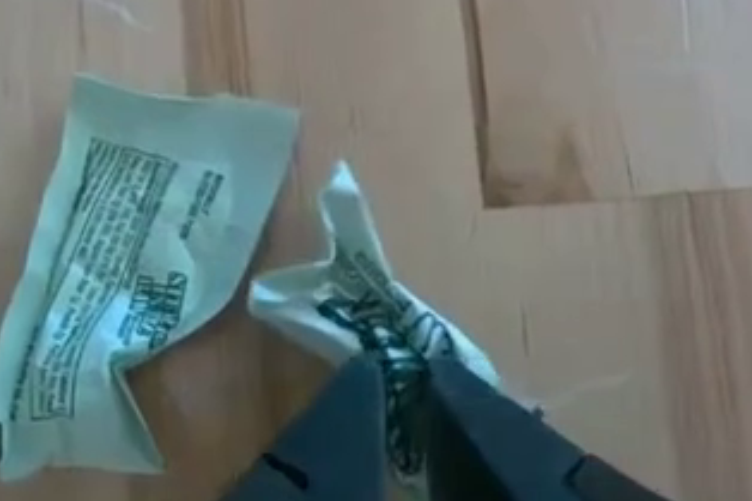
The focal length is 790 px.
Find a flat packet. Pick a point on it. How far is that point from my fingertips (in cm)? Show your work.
Where the fingertips would meet: at (421, 399), depth: about 10.9 cm
Flat packet: at (123, 272), depth: about 10.9 cm
Forward = object depth - fingertip depth = 10.9 - 10.9 = 0.0 cm
Right of the fingertips: about -4.2 cm
Down from the fingertips: about -1.8 cm
Straight-line distance = sqrt(forward^2 + right^2 + down^2) = sqrt(0.0^2 + (-4.2)^2 + (-1.8)^2) = 4.6 cm
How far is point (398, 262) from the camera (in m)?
0.12
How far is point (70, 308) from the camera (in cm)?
10.6
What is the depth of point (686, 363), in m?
0.12
